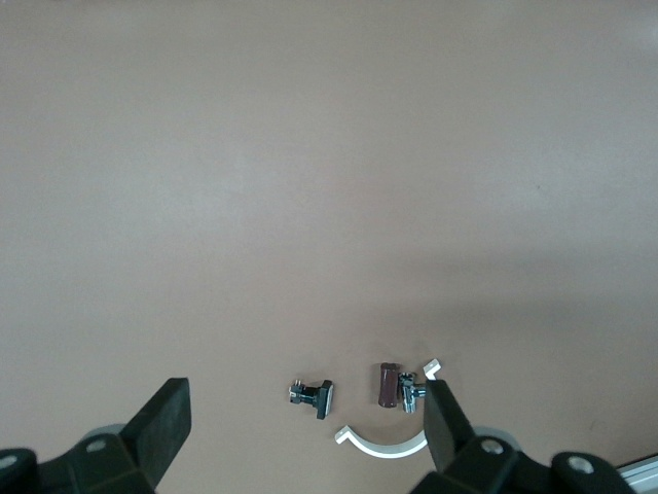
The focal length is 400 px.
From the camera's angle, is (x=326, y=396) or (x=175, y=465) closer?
(x=326, y=396)

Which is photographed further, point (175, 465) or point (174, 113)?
point (175, 465)

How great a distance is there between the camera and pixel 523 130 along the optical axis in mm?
593

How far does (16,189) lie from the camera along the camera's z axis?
0.614 meters

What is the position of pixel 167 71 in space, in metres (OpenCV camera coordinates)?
(-0.249, -0.271, 0.597)

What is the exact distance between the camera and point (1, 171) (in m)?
0.612

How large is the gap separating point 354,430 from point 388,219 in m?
0.337

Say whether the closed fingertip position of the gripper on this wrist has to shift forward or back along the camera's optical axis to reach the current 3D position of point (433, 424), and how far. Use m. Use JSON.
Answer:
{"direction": "back", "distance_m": 0.028}

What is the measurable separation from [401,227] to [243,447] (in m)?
0.430

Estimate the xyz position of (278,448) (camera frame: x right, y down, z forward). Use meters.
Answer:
(-0.087, 0.315, 0.635)

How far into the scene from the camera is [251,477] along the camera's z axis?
63.9 cm

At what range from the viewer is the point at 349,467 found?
634mm

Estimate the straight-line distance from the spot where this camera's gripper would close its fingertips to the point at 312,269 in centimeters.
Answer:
45.1

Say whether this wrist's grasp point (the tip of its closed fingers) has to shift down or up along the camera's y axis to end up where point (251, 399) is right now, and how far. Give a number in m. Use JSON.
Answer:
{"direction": "down", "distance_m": 0.173}

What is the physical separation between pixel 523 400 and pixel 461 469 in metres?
0.617

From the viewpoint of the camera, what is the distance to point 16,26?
59.7 cm

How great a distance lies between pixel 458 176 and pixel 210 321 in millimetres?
441

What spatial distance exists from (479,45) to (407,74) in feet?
0.375

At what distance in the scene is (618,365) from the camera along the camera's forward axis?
24.21 inches

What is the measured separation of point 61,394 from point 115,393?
0.292 feet

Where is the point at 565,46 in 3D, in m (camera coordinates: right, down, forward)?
(0.346, -0.303, 0.584)

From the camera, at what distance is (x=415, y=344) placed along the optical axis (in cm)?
61.8

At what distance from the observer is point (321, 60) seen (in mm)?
592

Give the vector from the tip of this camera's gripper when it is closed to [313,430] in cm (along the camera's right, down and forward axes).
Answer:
(-2.0, 22.3, 46.7)
